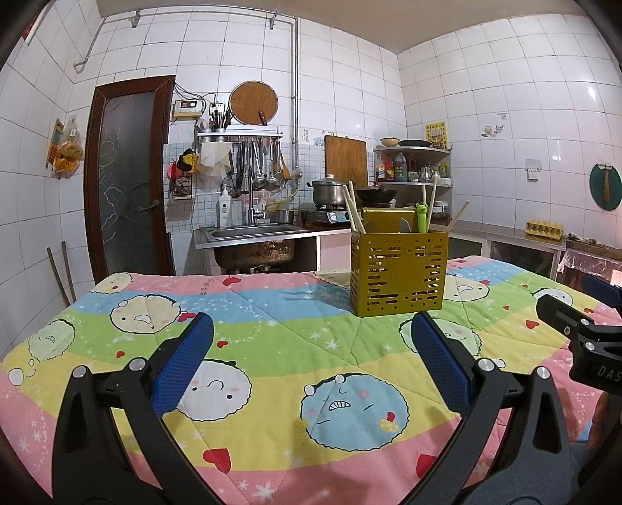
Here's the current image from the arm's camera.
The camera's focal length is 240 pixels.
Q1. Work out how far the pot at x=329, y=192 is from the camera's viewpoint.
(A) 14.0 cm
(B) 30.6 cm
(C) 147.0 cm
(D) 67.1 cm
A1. (C) 147.0 cm

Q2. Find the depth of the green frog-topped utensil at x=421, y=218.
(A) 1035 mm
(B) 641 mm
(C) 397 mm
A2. (C) 397 mm

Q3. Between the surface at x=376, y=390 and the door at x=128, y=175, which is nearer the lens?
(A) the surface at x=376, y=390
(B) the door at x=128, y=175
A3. (A) the surface at x=376, y=390

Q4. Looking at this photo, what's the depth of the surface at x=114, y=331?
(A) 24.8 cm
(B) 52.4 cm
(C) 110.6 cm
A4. (A) 24.8 cm

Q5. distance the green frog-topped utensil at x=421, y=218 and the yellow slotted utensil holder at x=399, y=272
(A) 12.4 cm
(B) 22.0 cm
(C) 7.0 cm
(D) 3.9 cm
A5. (A) 12.4 cm

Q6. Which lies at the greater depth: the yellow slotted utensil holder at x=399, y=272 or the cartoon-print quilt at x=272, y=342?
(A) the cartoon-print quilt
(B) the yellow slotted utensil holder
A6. (B) the yellow slotted utensil holder

